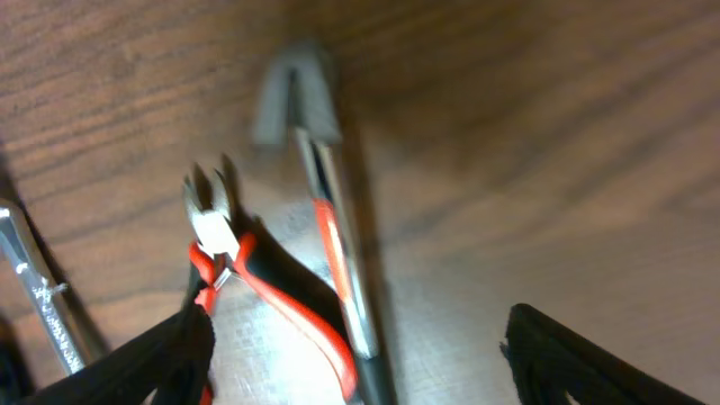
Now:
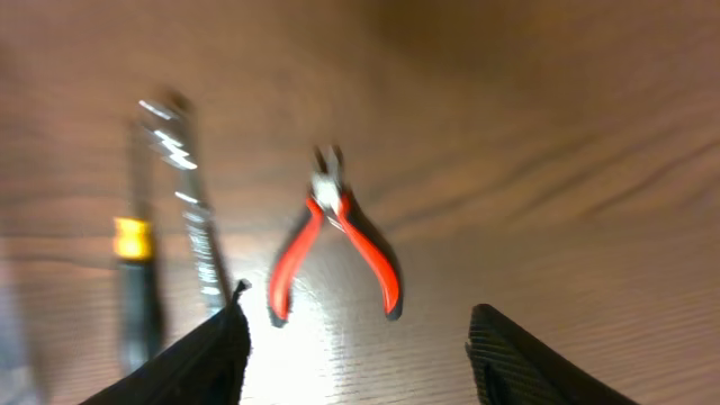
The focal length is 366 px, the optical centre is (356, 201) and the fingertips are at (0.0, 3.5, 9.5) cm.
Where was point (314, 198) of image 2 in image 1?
[199, 245]
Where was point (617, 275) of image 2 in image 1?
out of view
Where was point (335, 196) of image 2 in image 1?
[231, 237]
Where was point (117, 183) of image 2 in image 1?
out of view
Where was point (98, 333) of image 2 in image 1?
out of view
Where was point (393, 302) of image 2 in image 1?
[352, 383]
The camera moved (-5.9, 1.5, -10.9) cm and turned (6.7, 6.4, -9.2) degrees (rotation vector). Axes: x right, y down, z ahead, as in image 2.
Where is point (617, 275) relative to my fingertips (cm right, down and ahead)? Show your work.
In image 1: out of view, so can't triangulate
Depth: about 25.1 cm
Right of the camera: about 18.1 cm
Down from the camera: about 5.1 cm
From the fingertips = (right, down, depth) - fingertips = (18.1, 5.1, 25.1) - (0.0, 3.5, 9.5) = (18.1, 1.6, 15.6) cm
Would the fingertips close on that exact spot? no
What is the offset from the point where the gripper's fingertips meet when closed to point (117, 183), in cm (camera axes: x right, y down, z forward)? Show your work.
In image 1: out of view, so can't triangulate
Depth: about 22.8 cm
Right of the camera: about -15.1 cm
Down from the camera: about -1.1 cm
From the fingertips = (right, down, depth) - fingertips = (-15.1, -1.1, 22.8) - (0.0, 3.5, 9.5) = (-15.1, -4.6, 13.3) cm
Would the fingertips close on that exact spot? no
